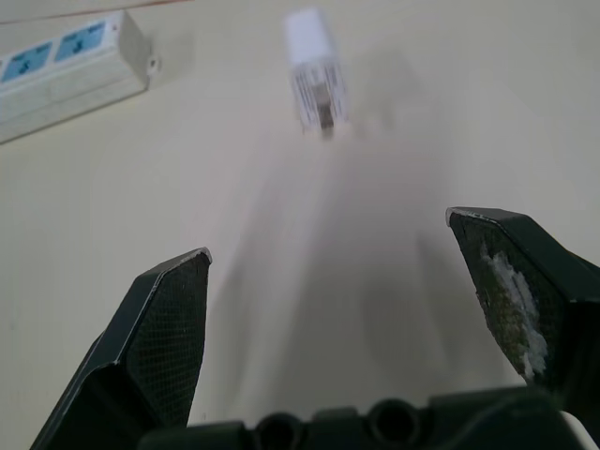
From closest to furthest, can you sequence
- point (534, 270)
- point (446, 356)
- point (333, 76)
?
point (534, 270)
point (446, 356)
point (333, 76)

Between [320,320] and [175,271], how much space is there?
6.3 cm

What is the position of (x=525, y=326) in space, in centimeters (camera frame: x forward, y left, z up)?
(6.8, -4.3, -1.9)

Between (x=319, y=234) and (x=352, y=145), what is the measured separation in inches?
1.93

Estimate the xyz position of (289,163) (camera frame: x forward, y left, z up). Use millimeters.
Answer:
(169, 3, 28)

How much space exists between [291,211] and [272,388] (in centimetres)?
6.8

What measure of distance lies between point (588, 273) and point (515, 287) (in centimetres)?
1.2

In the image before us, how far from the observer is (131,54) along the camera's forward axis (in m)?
0.223

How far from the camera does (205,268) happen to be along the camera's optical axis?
0.332ft

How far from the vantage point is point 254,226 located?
155mm

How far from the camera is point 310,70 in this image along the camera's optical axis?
15.3 cm

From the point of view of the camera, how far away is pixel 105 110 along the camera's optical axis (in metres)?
0.231

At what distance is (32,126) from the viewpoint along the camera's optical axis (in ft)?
0.774

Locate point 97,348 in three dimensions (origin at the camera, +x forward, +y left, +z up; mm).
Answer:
(61, 33, -20)

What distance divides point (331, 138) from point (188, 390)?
128mm

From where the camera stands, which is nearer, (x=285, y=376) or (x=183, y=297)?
(x=183, y=297)

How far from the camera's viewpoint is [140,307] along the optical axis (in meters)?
0.067

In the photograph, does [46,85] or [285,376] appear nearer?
[285,376]

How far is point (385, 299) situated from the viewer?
0.125 metres

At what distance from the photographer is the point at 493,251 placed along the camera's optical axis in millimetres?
76

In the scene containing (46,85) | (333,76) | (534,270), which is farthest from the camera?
(46,85)

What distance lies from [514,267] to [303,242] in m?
0.085
